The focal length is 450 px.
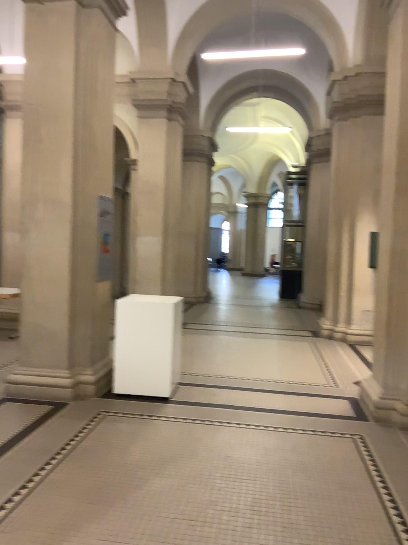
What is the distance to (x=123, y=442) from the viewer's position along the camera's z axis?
3.54 m

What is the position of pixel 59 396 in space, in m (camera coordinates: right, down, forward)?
(-1.42, 1.27, 4.46)

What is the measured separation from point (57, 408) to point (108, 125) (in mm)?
2903

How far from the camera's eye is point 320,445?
3.62 m

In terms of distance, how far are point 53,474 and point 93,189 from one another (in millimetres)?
2774

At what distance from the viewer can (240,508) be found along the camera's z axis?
269cm

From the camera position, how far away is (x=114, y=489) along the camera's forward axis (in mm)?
2871

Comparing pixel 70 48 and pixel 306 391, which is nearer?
pixel 70 48

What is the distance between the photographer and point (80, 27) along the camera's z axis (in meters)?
4.48

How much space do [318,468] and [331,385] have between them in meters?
1.84

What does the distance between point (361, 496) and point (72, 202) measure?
353cm

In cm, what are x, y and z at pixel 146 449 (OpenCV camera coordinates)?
(-43, 139, 344)

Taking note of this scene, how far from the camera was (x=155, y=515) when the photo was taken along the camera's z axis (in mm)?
2617

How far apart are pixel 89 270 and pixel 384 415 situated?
3.22 metres

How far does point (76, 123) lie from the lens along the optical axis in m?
4.51

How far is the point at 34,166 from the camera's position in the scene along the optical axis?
4.55 meters

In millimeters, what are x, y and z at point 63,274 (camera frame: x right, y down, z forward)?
(-1407, 82, 4566)

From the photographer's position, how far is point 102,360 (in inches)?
194

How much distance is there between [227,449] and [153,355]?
56.5 inches
